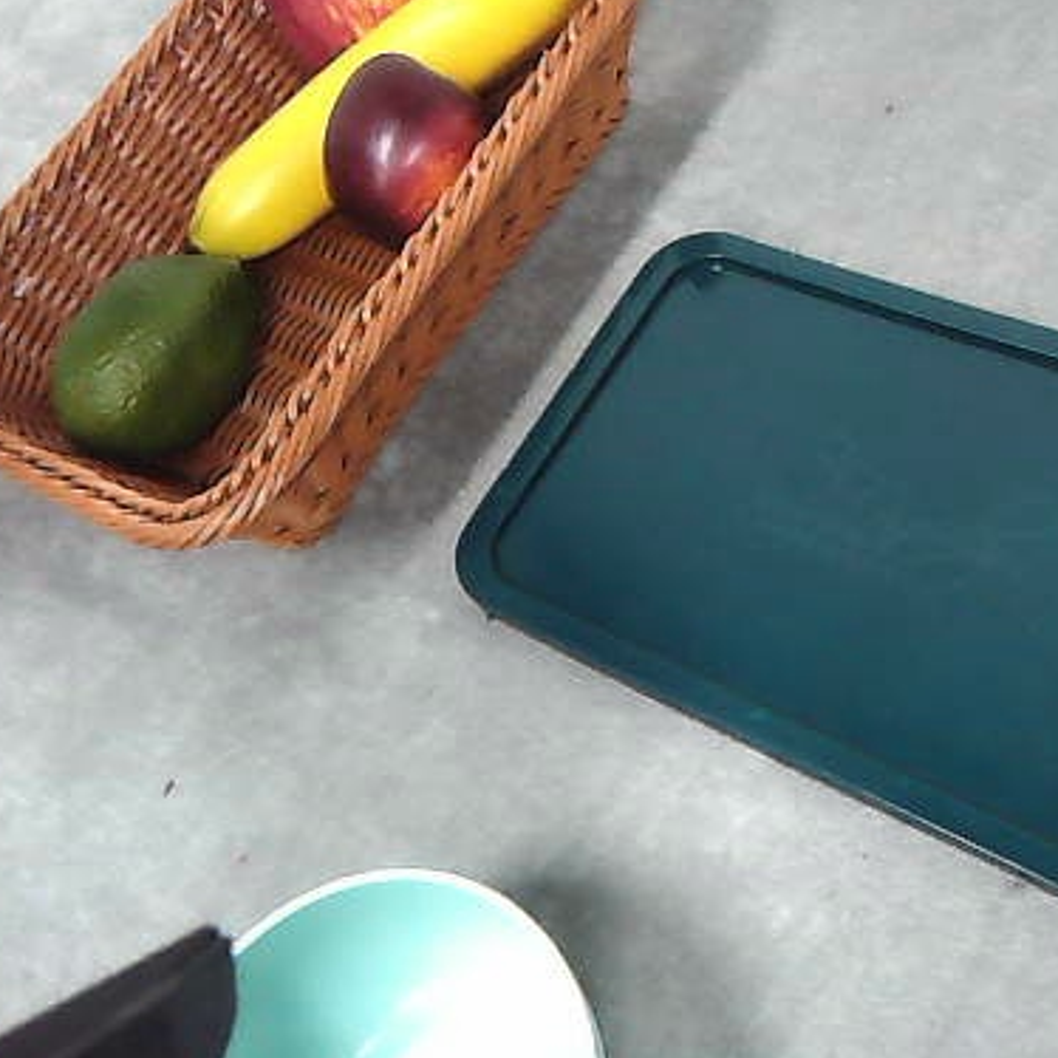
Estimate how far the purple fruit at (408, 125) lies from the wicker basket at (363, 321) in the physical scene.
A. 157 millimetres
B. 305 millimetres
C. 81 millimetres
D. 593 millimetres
C
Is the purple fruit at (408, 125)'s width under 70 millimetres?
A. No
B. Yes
B
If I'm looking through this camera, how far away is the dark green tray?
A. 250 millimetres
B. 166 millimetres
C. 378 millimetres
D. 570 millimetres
C
